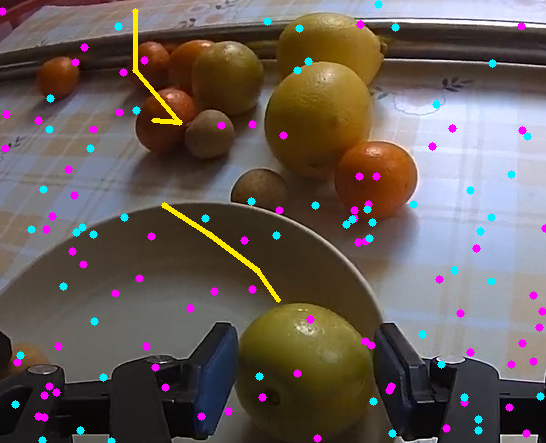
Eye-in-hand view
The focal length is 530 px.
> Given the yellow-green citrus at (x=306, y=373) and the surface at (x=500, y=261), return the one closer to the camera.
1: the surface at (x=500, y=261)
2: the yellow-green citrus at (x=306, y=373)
2
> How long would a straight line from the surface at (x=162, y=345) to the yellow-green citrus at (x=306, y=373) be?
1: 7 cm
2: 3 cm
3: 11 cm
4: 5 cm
3
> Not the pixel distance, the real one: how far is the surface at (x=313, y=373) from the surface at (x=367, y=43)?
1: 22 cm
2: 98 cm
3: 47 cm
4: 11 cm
1
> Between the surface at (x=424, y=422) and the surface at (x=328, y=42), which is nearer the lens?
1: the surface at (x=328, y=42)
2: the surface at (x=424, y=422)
2
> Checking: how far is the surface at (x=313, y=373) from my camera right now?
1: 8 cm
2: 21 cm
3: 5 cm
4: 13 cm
4
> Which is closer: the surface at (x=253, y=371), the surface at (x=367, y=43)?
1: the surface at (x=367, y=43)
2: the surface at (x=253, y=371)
2
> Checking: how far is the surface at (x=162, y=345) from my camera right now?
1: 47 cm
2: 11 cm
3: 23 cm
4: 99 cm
3
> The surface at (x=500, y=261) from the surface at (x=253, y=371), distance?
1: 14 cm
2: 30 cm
1
